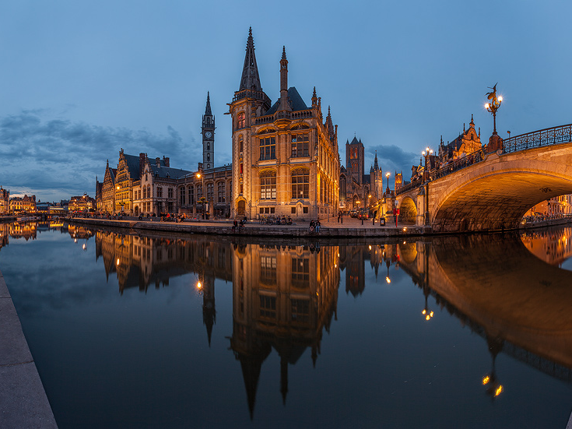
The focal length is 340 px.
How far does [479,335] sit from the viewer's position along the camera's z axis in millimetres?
5313

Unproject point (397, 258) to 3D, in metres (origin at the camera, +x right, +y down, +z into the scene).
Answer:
(4.58, 1.81, 14.47)

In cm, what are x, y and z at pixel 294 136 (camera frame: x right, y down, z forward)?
(81, -844, 3713)

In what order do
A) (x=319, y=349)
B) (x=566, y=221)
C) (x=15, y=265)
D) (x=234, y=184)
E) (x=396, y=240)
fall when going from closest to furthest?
(x=319, y=349), (x=15, y=265), (x=396, y=240), (x=234, y=184), (x=566, y=221)

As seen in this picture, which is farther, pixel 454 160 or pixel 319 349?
pixel 454 160

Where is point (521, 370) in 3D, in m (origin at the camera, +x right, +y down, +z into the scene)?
(2.76, 1.83, 4.16)

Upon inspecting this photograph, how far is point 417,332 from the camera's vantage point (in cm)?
536

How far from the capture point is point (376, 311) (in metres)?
6.51

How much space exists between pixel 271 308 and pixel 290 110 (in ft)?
106

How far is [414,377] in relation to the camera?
3899 millimetres

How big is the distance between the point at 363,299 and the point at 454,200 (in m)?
18.8

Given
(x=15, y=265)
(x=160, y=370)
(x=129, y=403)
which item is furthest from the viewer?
(x=15, y=265)

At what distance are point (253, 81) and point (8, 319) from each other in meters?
39.9

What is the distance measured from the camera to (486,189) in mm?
21731

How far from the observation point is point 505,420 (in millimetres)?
3156

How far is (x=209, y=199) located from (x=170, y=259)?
47032mm

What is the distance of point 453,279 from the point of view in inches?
388

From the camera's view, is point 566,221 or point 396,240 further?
point 566,221

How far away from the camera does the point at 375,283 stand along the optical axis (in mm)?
9241

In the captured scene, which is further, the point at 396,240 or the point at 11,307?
the point at 396,240

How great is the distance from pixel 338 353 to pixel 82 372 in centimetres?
307

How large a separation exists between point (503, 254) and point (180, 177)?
6554 cm

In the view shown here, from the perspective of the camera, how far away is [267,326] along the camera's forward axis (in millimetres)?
5508
